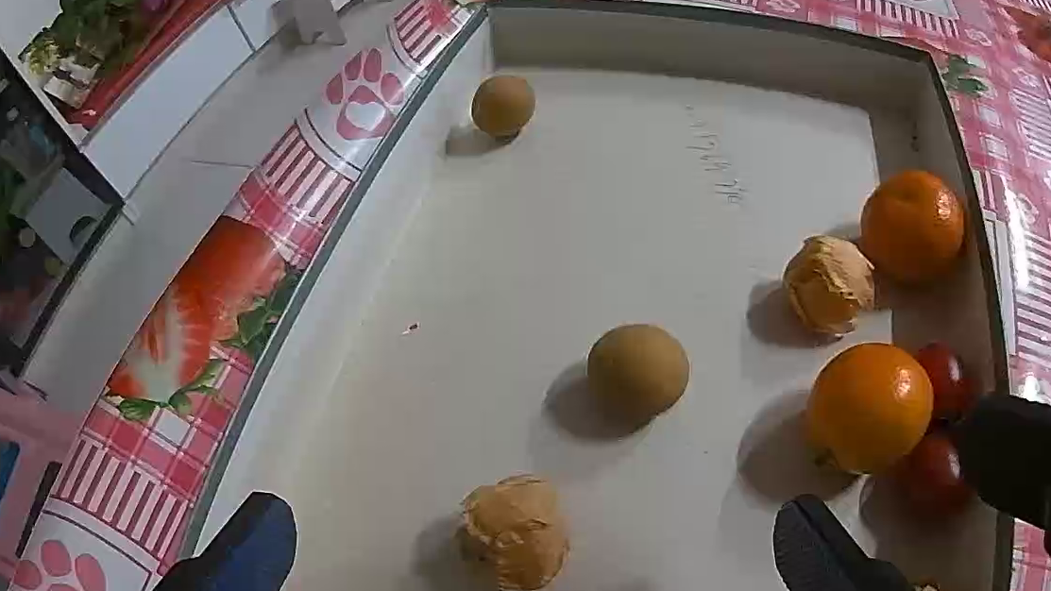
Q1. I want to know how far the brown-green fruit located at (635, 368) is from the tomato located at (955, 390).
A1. 9.5 cm.

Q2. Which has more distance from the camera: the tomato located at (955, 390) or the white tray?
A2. The white tray.

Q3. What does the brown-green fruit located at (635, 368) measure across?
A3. 2.7 cm.

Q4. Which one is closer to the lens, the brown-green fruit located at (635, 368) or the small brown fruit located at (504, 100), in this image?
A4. The brown-green fruit.

